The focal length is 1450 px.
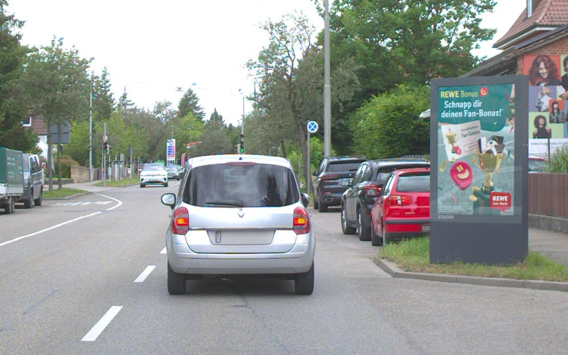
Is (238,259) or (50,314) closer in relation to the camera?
(50,314)

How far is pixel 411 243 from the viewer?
21866 mm

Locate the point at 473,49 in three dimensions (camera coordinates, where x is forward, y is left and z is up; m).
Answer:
(64.48, -8.40, 5.63)

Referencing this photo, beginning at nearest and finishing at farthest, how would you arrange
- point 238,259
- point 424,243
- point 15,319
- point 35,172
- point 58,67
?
point 15,319, point 238,259, point 424,243, point 35,172, point 58,67

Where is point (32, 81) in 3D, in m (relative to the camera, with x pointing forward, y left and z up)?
(67.37, 11.67, 4.42)

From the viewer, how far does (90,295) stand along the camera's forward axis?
53.1ft

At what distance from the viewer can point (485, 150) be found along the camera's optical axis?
63.6ft

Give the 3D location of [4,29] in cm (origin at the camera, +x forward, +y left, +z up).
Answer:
(6361, 1224, 644)

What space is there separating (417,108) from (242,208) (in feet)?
133

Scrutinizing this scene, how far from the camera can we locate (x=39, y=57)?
6676cm

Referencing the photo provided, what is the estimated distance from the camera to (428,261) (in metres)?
20.0

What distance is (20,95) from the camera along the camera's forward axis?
250ft

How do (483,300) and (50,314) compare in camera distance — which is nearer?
(50,314)

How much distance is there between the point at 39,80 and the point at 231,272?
5297 cm

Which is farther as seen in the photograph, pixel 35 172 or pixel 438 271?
pixel 35 172

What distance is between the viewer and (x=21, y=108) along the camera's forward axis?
75997mm

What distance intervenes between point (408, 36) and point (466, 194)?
45.1 m

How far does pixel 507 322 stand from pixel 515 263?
200 inches

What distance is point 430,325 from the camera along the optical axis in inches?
537

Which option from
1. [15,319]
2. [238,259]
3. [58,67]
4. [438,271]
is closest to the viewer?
[15,319]

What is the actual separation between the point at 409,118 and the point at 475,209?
1418 inches

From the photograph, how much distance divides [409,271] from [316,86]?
1638 inches

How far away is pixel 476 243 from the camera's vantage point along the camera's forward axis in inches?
764
